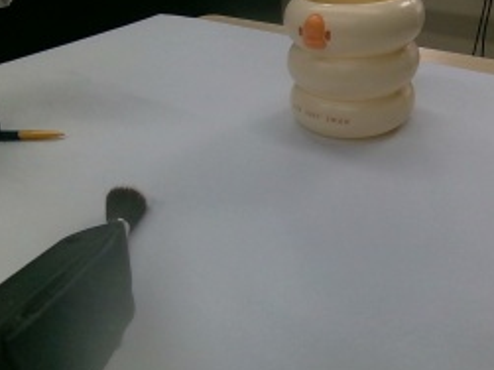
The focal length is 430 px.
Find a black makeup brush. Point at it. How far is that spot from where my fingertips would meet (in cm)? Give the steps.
Where the fingertips would meet: at (332, 240), depth ~ 11.2 cm
Black makeup brush: at (126, 205), depth ~ 26.3 cm
Ahead = object depth - fingertip depth = 26.3 - 11.2 = 15.1 cm
Right of the fingertips ~ -11.4 cm
Down from the fingertips ~ -1.0 cm
Distance = sqrt(ahead**2 + right**2 + down**2) = sqrt(15.1**2 + (-11.4)**2 + (-1.0)**2) = 18.9 cm
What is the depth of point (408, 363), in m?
0.187
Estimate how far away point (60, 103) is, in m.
0.433
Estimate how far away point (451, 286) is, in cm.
22.0
